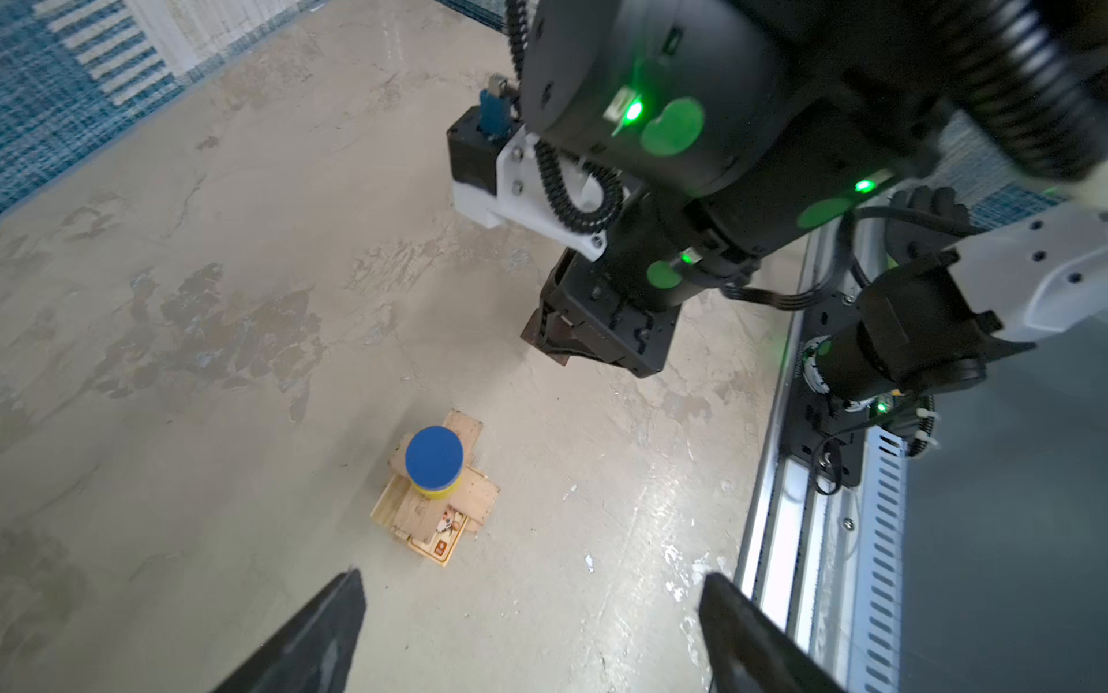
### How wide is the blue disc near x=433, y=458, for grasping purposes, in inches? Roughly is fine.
Maybe 1in.

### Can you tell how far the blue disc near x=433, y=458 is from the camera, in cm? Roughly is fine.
That's 21cm.

